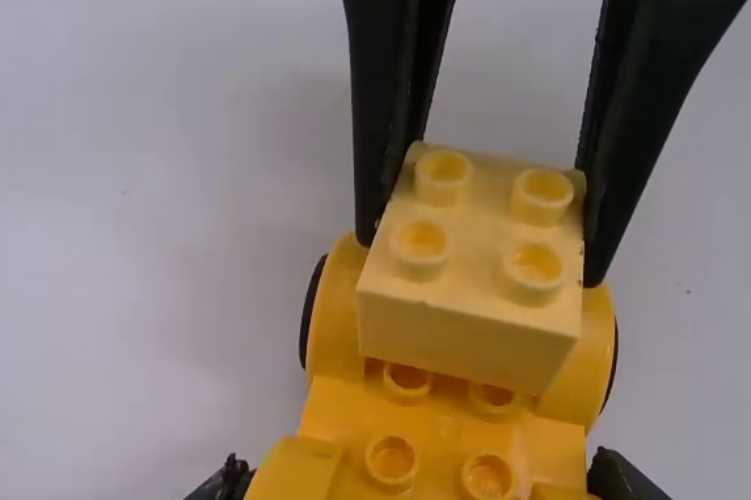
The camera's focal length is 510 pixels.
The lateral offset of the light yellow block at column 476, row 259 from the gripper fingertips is 1.2 centimeters to the right.
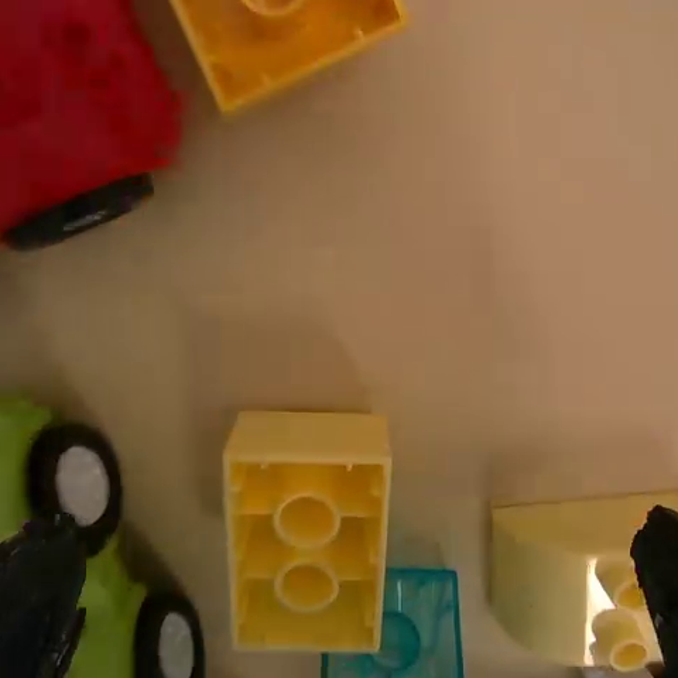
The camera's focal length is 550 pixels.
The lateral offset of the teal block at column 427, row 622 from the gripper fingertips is 1.9 centimeters to the right.
